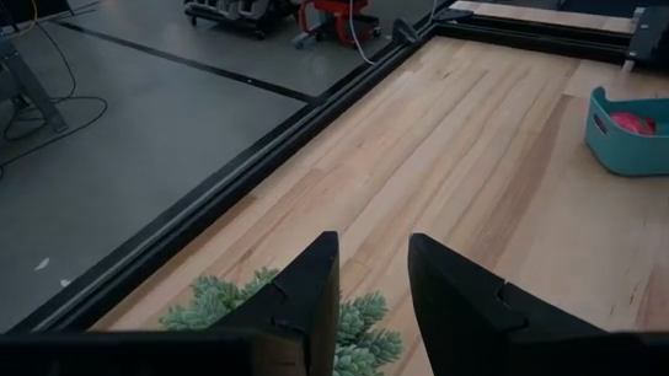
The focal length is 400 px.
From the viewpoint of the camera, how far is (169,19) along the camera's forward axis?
3719 mm

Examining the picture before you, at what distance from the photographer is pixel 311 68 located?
264.1 centimetres

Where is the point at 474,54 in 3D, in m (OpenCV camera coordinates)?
(0.236, -0.226, 0.667)

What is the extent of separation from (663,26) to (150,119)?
239.2 centimetres

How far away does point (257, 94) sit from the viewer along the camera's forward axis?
2.457 m

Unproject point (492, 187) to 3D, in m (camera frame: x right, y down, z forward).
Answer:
(0.172, -0.001, 0.432)

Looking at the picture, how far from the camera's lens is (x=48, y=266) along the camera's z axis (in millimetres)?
1590

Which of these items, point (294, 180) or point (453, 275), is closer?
point (453, 275)

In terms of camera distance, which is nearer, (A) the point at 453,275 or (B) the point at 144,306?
(A) the point at 453,275

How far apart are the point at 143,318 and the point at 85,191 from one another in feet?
6.162

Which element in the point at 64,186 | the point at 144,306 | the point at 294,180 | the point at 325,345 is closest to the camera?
the point at 325,345

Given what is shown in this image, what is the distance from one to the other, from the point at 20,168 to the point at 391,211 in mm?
2438

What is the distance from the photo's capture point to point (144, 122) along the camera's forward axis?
2.352 m

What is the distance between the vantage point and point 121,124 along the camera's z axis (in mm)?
2357

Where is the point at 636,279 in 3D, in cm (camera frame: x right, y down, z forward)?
(25.5, 7.7, 33.2)

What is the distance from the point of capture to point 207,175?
1.913m

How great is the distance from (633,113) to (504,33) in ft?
0.949

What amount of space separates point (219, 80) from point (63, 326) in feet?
8.228

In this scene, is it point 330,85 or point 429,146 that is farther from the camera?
point 330,85

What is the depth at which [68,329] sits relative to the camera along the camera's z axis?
0.346 metres

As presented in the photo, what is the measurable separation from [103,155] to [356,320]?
7.578 ft

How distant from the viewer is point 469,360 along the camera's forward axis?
2.74 inches

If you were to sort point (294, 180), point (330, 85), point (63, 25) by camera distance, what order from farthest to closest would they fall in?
point (63, 25) > point (330, 85) > point (294, 180)
